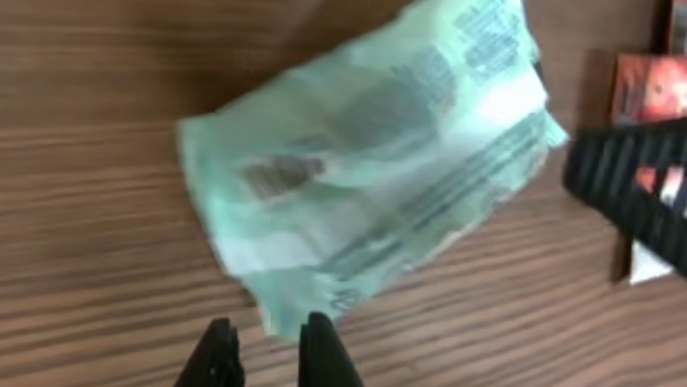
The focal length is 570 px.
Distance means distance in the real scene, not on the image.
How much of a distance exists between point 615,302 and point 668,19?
0.478ft

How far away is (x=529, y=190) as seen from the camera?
25.3cm

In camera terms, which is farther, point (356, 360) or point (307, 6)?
point (356, 360)

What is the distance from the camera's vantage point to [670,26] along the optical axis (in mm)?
269

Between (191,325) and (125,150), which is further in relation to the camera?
(191,325)

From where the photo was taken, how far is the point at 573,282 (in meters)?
0.292

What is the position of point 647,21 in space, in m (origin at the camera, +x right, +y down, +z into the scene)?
(0.138, -0.079, 0.269)

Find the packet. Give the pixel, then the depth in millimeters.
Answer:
(384,148), 163 millimeters

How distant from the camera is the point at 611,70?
263 millimetres

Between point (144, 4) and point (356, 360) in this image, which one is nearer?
point (144, 4)

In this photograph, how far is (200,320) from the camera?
0.176 metres

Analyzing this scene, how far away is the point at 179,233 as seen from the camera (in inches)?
6.41

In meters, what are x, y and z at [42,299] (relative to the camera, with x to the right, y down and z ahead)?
(-0.081, 0.029, 0.145)

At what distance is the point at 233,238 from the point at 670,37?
227 millimetres

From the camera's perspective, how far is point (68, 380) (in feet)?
0.511

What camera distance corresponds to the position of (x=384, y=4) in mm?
182

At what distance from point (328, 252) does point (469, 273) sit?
0.319 feet

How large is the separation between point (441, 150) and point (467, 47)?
0.030 metres
